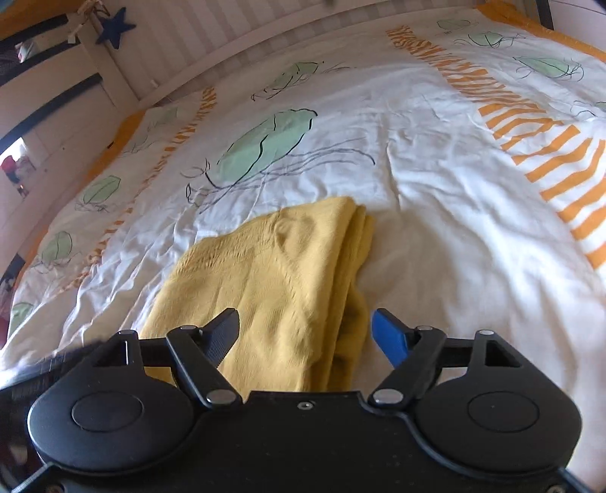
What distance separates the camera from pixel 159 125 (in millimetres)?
969

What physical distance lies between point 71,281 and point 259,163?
495 millimetres

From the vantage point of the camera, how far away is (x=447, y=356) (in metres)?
0.081

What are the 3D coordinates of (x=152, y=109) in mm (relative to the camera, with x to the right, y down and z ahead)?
(-724, -644, 1073)

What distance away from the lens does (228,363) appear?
0.554ft

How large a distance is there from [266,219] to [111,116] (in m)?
1.300

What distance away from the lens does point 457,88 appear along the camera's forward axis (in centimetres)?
35.0

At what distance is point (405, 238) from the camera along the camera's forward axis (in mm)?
209

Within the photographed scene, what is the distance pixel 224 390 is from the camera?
58 millimetres

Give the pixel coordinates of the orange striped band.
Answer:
(548, 151)

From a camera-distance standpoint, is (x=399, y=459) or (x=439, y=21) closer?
(x=399, y=459)

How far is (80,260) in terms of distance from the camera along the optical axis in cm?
51.6

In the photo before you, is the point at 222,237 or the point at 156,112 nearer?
the point at 222,237

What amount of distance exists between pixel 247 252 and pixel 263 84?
2.958 feet

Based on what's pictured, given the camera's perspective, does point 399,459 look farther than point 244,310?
No

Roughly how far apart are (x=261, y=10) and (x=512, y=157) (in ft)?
3.727

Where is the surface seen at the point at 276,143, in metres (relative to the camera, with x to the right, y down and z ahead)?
(-0.052, -0.178, 0.465)

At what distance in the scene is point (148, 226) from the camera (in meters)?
0.455
